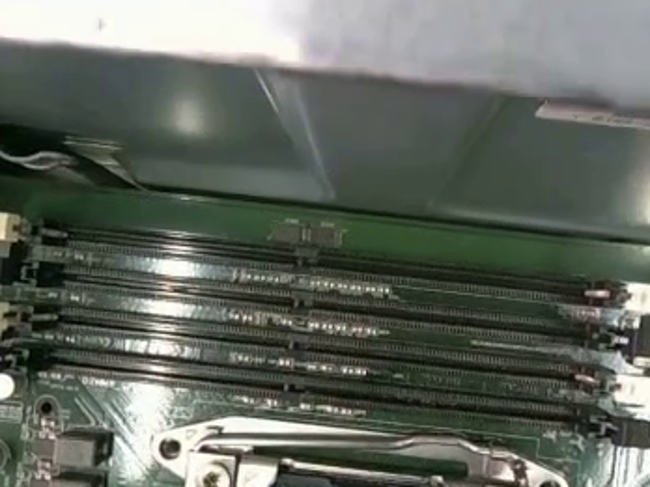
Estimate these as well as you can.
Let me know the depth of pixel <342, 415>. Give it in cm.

~18.1 cm

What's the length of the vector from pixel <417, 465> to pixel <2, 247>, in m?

~0.110 m

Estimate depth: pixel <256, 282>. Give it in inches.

~7.2 in

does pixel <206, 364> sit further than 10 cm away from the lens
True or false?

true

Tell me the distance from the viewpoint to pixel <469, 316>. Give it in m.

~0.180 m

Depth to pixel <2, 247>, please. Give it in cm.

~17.4 cm

